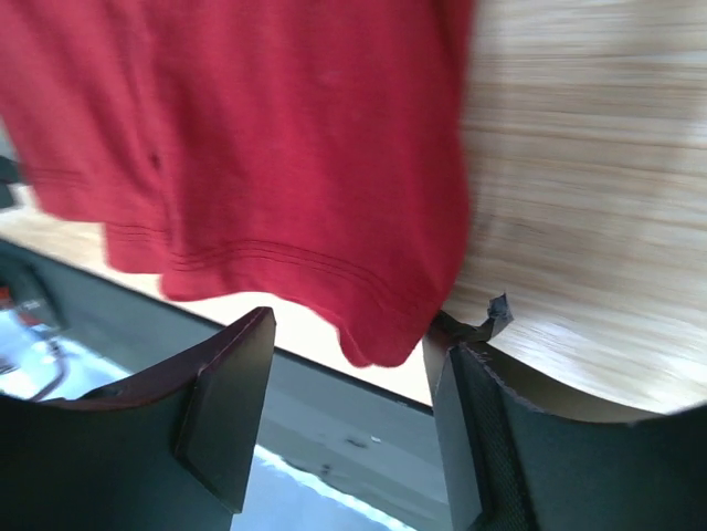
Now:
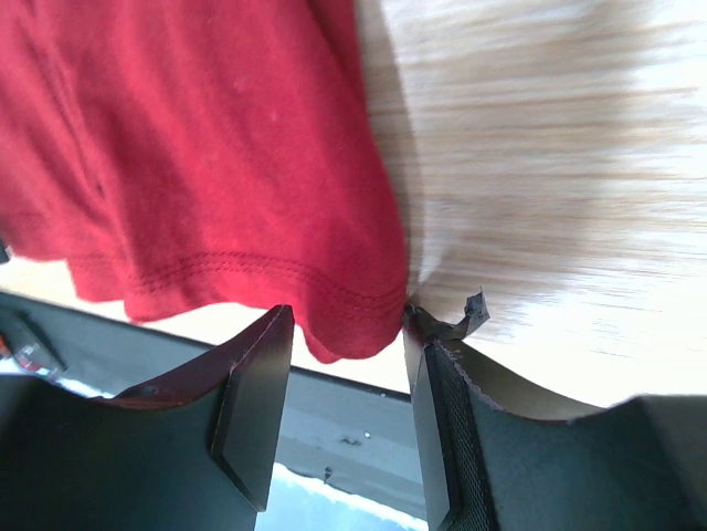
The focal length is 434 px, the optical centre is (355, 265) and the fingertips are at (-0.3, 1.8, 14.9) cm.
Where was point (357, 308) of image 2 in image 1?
[406, 316]
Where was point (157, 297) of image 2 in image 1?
[196, 277]
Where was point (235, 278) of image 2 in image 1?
[277, 268]
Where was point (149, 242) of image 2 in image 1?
[198, 222]
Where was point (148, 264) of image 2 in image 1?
[194, 244]
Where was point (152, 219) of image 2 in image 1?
[205, 199]
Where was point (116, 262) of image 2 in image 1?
[155, 235]
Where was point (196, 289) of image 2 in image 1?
[234, 274]
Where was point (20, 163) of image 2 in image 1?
[69, 120]
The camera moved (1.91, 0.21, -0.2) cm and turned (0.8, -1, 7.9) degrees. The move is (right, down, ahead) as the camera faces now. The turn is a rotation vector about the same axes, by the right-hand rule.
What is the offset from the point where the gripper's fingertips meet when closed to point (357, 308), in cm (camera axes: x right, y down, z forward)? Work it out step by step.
In image 1: (406, 316)
Lens distortion: small
With the camera's turn undone = (406, 316) rotated by (-0.8, 1, -7.9) degrees = (421, 314)
Disparity in x = 421 - 357 = 64 px
Pixels from centre = 421 - 355 = 66 px
Depth = (focal length * move right - pixels from centre * move ahead) / disparity = (434 * 1.91 - 66 * (-0.2)) / 64 = (828.94 - (-13.2)) / 64 = 842.14 / 64 = 13.2 cm
Right of the camera = (x - centre x) * depth / focal length = (357 - 355) * 13.2 / 434 = 0.1 cm
Down from the camera = (y - centre y) * depth / focal length = (308 - 265) * 13.2 / 434 = 1.3 cm
From the fingertips = (right, down, depth) - fingertips = (0.1, 1.3, 13.2) - (-0.3, 1.8, 14.9) = (0.4, -0.5, -1.7) cm
Between the fingers? maybe
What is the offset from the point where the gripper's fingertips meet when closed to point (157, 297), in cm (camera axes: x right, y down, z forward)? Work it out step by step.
In image 1: (196, 277)
Lens distortion: small
With the camera's turn undone = (196, 277) rotated by (-0.8, 1, -7.9) degrees = (208, 304)
Disparity in x = 208 - 157 = 51 px
Pixels from centre = 208 - 355 = -147 px
Depth = (focal length * move right - pixels from centre * move ahead) / disparity = (434 * 1.91 - (-147) * (-0.2)) / 51 = (828.94 - 29.4) / 51 = 799.54 / 51 = 15.7 cm
Right of the camera = (x - centre x) * depth / focal length = (157 - 355) * 15.7 / 434 = -7.2 cm
Down from the camera = (y - centre y) * depth / focal length = (297 - 265) * 15.7 / 434 = 1.2 cm
From the fingertips = (right, down, depth) - fingertips = (-7.2, 1.2, 15.7) - (-0.3, 1.8, 14.9) = (-6.9, -0.6, 0.8) cm
Between the fingers? no
